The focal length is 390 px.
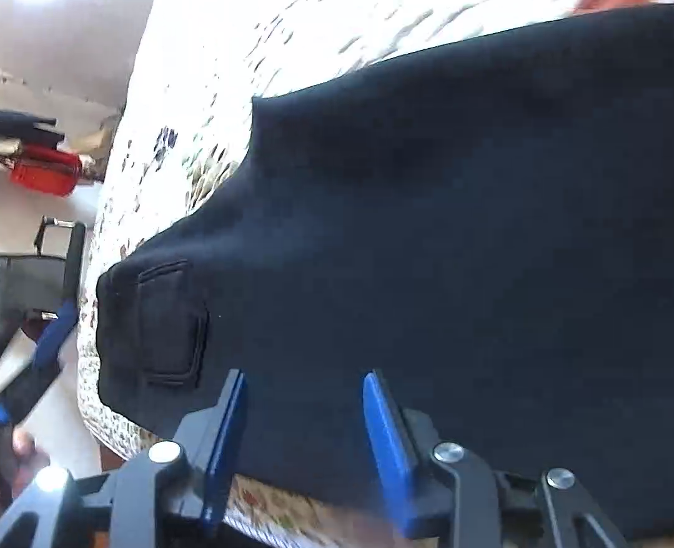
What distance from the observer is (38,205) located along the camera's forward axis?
6.012 ft

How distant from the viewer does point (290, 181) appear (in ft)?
0.70

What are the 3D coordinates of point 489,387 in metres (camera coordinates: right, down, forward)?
(0.058, 0.042, 0.132)

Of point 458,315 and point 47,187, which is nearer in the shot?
point 458,315

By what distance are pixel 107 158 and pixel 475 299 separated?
252.9cm

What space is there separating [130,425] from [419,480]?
0.46 meters

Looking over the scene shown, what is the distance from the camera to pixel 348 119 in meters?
0.18

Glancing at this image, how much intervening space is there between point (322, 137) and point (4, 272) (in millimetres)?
2375

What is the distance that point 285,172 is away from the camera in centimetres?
21.4

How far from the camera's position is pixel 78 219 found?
6.679 ft

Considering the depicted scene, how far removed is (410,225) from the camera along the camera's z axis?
0.16 metres

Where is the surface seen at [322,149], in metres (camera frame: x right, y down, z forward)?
(-0.007, -0.065, 0.193)

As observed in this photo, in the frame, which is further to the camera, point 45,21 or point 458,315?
point 45,21

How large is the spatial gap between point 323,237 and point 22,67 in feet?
9.59

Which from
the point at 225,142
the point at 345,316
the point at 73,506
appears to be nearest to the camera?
the point at 73,506

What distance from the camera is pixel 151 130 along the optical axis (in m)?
0.58

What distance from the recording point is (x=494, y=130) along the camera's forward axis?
0.14 meters
